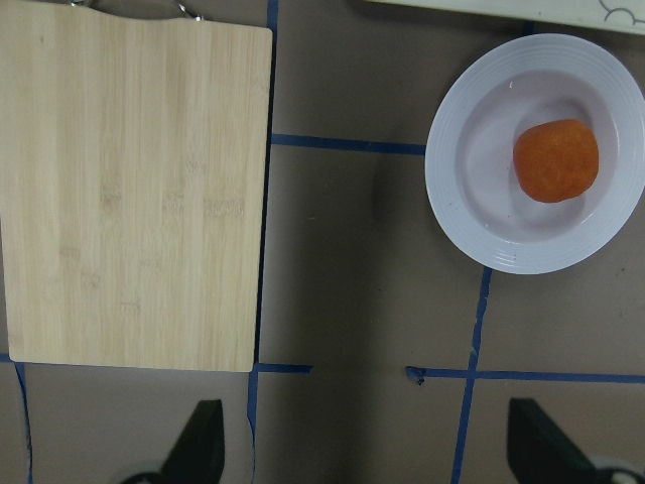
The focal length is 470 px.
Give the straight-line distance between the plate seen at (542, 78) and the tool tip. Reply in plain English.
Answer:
Distance from the fingertips to the plate seen at (542, 78): 0.396 meters.
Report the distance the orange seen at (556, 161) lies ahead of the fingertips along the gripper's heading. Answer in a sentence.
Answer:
The axial distance from the jaws to the orange seen at (556, 161) is 0.262 meters.
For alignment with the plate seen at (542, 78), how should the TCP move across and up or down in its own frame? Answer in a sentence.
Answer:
To line the gripper up with the plate seen at (542, 78) in its own frame, it should move 0.191 meters to the right and 0.182 meters up.
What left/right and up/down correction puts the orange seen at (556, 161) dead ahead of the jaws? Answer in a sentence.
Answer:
Depth aside, aligning with the orange seen at (556, 161) needs a move of 0.192 meters to the right and 0.103 meters up.
